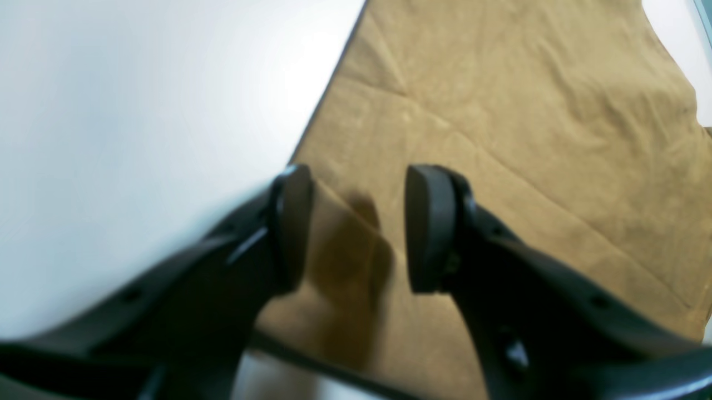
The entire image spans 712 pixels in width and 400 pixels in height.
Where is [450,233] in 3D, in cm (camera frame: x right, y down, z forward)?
(2.5, 0.9, 8.7)

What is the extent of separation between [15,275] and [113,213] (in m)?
0.029

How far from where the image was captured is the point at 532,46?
0.188m

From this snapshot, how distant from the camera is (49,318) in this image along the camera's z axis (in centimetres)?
8.7

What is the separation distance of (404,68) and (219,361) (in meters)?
0.136

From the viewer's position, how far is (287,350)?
0.121m

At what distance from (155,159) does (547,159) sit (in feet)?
0.697

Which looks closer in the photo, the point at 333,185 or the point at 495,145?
the point at 333,185

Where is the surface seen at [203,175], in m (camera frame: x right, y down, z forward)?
(-0.055, -0.010, 0.105)

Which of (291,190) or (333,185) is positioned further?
(333,185)

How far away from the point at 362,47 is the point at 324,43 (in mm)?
18

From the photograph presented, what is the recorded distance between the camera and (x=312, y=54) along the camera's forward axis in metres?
0.122

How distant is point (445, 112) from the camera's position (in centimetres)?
15.9

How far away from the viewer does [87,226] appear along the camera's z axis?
91 mm

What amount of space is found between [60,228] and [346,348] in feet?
0.359

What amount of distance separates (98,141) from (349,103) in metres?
0.088

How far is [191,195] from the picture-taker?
0.104 meters

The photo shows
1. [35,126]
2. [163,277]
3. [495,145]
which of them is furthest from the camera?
[495,145]

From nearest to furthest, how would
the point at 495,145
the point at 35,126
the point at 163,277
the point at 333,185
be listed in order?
the point at 163,277
the point at 35,126
the point at 333,185
the point at 495,145

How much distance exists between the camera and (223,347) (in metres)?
0.073

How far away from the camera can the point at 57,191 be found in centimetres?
8.8

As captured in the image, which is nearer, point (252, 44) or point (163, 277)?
point (163, 277)

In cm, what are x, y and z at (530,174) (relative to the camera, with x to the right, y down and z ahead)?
(10.7, -1.8, 19.0)
